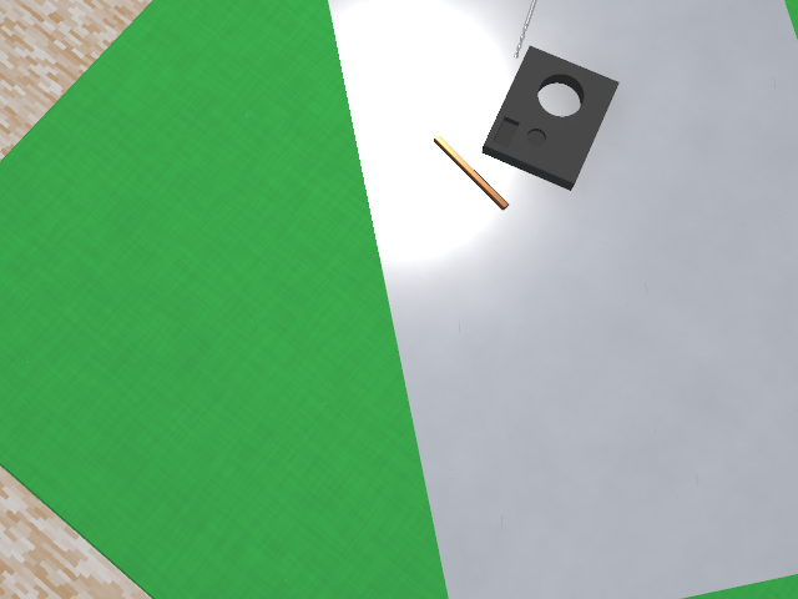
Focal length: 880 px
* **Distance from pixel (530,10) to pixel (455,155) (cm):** 14.9
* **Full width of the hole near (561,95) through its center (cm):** 3.8
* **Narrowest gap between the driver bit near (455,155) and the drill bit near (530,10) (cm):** 9.6
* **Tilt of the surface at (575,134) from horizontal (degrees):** 0
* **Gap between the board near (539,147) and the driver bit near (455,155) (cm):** 1.6
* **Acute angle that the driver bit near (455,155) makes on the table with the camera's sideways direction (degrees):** 47
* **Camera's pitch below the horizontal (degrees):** 77
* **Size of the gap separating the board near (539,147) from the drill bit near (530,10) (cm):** 0.6
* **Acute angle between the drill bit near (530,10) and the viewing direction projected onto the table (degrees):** 19
